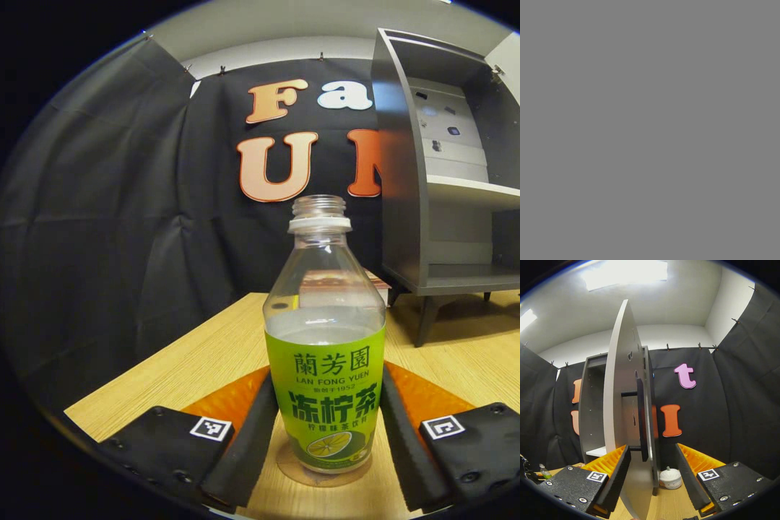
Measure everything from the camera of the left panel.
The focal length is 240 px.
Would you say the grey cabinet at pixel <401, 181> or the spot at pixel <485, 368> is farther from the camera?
Looks like the grey cabinet at pixel <401, 181>.

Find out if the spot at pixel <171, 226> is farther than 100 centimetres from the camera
No.

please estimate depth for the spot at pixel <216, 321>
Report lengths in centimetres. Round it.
Roughly 58 centimetres.

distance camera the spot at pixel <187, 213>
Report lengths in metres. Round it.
That's 0.88 metres.

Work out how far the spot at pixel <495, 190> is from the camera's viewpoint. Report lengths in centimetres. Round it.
Estimated at 22 centimetres.

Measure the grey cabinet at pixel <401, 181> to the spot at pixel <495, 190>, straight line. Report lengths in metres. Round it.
0.19 metres or so.

